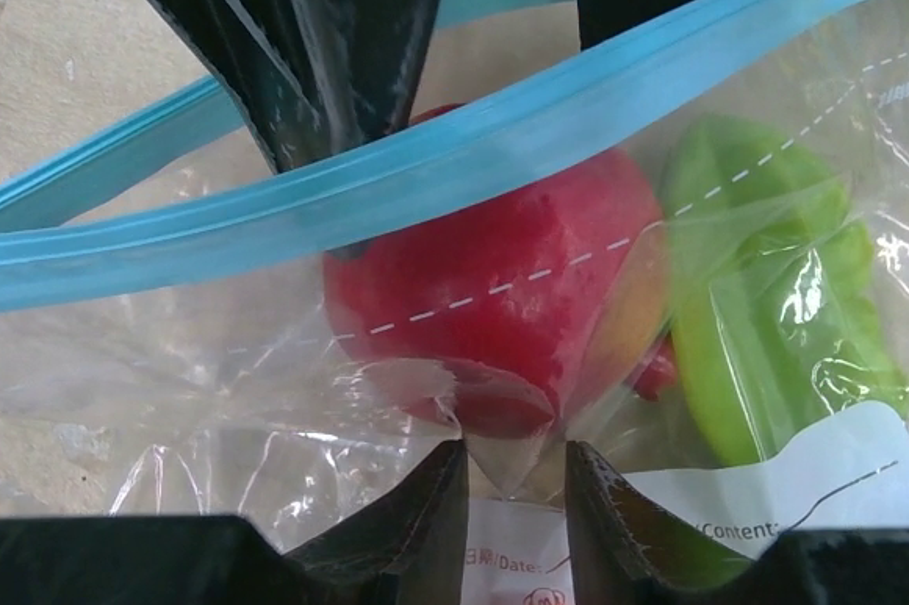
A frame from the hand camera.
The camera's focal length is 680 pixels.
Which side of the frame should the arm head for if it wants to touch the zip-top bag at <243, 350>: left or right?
left
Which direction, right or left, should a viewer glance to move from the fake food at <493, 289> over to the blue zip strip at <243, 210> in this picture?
left
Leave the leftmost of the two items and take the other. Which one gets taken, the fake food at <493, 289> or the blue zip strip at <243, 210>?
the fake food
